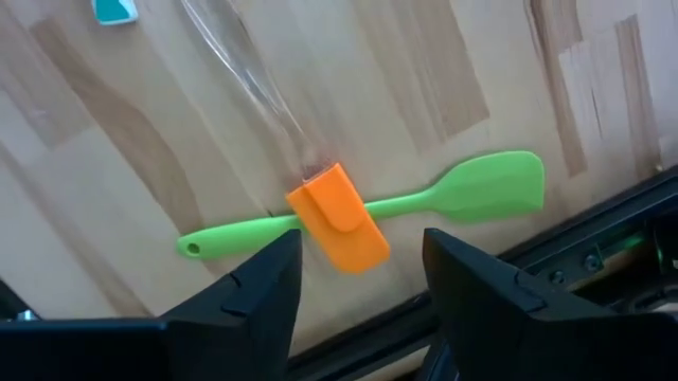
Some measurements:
Along the viewing direction, how far away is the spot at x=215, y=185? In centimetres, please. Reply in plain English.
Answer:
17.8 centimeters.
Checking: how far is the spot at x=215, y=185 from the green spatula near x=466, y=188? In centimetres, please. Reply in plain English.
Answer:
I get 13.5 centimeters.
Could you estimate how far the green spatula near x=466, y=188 is from the camera? In centimetres, please. Reply in plain English.
Answer:
The depth is 19.0 centimeters.
How far off is the spot at x=604, y=43 from whoever took this picture? In centimetres, please. Reply in plain English.
Answer:
17.6 centimeters, roughly.
Find the depth of the spot at x=409, y=224. In centimetres, please. Reply in plain English.
Answer:
19.5 centimeters, roughly.
What depth does the camera see the spot at x=324, y=247 at? In centimetres, please. Reply in plain English.
Answer:
Roughly 18.5 centimeters from the viewpoint.
Please tell me the depth of the spot at x=568, y=24 as seen from the camera. In centimetres, please. Reply in plain English.
Answer:
I'd estimate 17.1 centimeters.
Give me the depth of the spot at x=79, y=19. In centimetres, please. Reply in plain English.
Answer:
It's 14.9 centimeters away.
